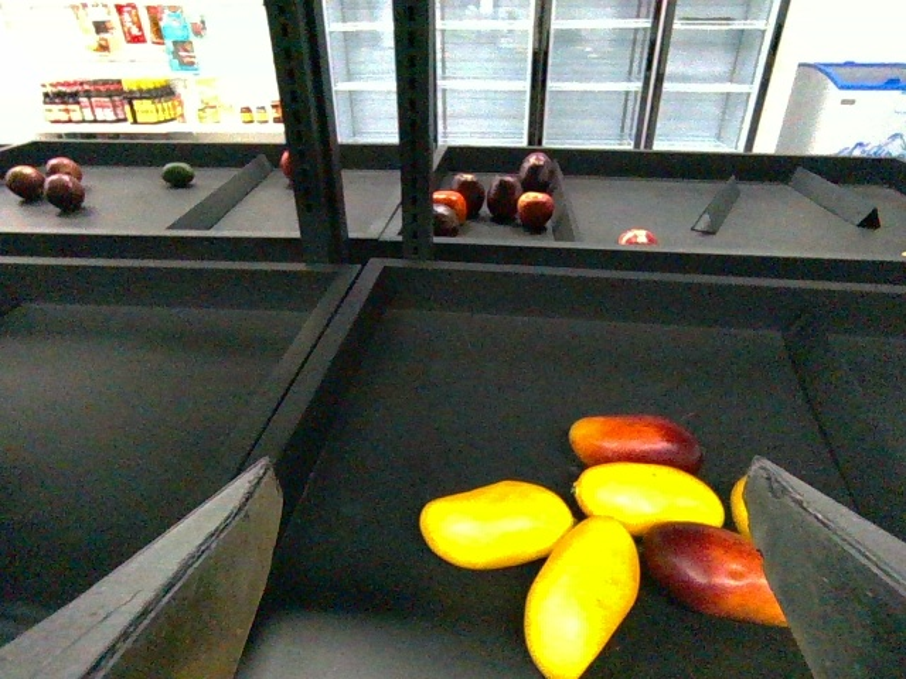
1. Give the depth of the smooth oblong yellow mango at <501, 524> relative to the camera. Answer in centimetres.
45.1 cm
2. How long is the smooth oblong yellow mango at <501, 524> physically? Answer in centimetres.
12.1 cm
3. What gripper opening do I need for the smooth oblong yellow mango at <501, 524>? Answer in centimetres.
6.6 cm
